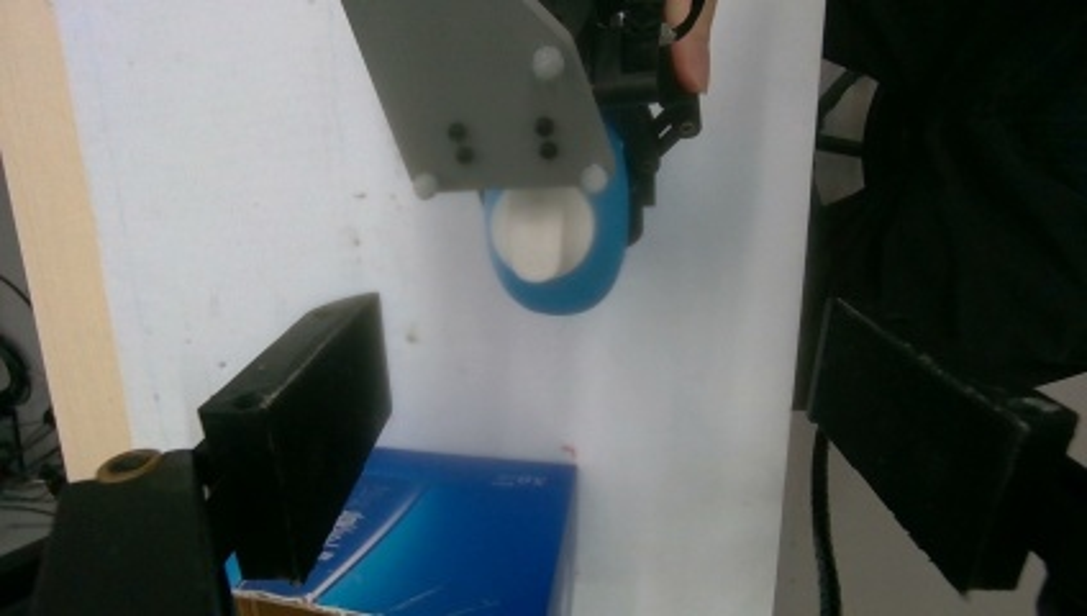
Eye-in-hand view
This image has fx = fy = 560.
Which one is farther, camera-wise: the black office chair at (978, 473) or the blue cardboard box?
blue cardboard box
